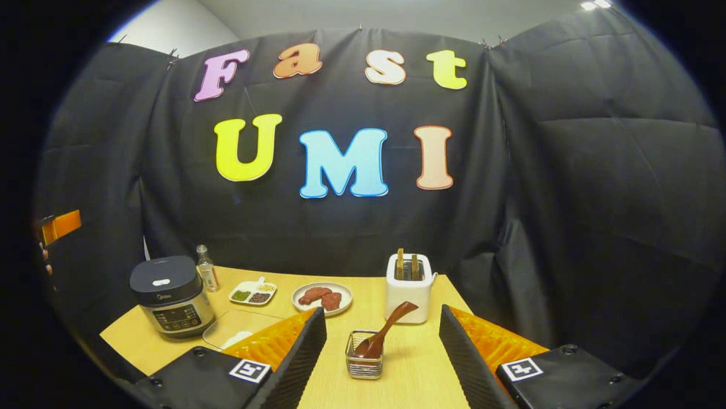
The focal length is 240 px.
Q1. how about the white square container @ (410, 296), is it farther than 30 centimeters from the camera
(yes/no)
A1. yes

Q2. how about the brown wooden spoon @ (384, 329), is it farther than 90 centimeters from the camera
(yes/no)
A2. no

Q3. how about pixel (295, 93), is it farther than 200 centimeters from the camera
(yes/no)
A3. no

